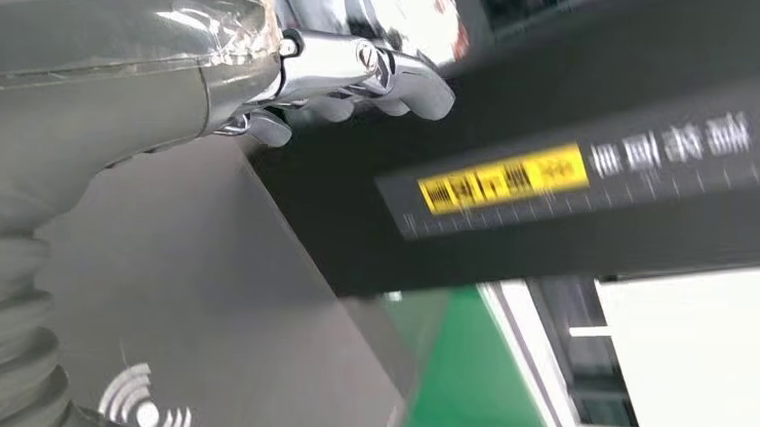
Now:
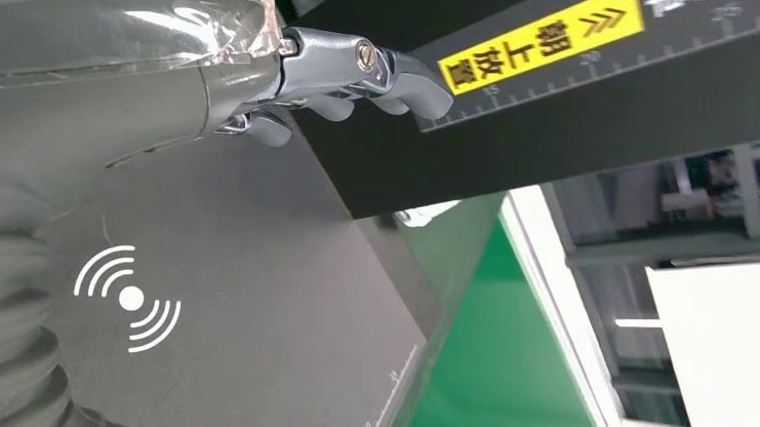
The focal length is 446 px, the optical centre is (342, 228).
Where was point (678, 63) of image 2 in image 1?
[615, 204]
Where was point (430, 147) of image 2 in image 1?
[410, 250]
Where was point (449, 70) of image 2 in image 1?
[426, 189]
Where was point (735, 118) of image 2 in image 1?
[660, 247]
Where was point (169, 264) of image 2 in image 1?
[178, 375]
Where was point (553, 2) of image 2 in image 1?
[513, 148]
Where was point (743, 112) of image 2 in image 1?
[665, 243]
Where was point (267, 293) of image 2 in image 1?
[263, 383]
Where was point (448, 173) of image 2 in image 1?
[425, 268]
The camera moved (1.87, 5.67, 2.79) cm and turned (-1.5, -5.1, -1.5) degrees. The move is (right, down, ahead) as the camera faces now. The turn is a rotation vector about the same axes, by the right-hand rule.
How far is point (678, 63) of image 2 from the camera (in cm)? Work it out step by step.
Same point in image 1: (615, 204)
Lens distortion: small
Without the rotation = (615, 204) rotated by (1.5, 5.1, 1.5) degrees = (674, 199)
Disparity in y = 199 - 63 = 136 px
Pixels from centre = 199 - 228 = -29 px
Depth = (focal length * move down - pixels from centre * move ahead) / disparity = (446 * 5.67 - (-29) * 2.79) / 136 = (2528.82 - (-80.91)) / 136 = 2609.73 / 136 = 19.2 cm
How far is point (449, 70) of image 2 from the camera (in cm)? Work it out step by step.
Same point in image 1: (426, 189)
Lens distortion: small
Without the rotation = (426, 189) rotated by (1.5, 5.1, 1.5) degrees = (469, 179)
Disparity in y = 179 - 70 = 109 px
Pixels from centre = 179 - 228 = -49 px
Depth = (focal length * move down - pixels from centre * move ahead) / disparity = (446 * 5.67 - (-49) * 2.79) / 109 = (2528.82 - (-136.71)) / 109 = 2665.53 / 109 = 24.5 cm
